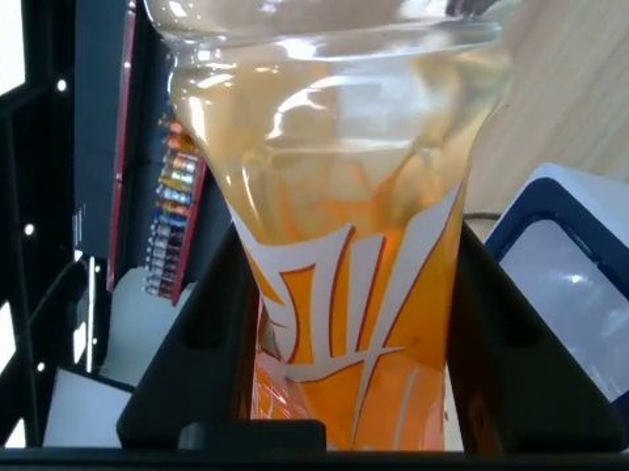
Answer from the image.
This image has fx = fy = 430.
camera depth of the scanner seen at (x=591, y=308):
14.1 cm
camera depth of the bottle seen at (x=349, y=262):
8.0 cm
camera depth of the spot at (x=499, y=348):
7.7 cm
camera depth of the spot at (x=174, y=425):
6.7 cm
camera depth of the spot at (x=336, y=80):
7.0 cm
camera depth of the spot at (x=133, y=206):
196.8 cm
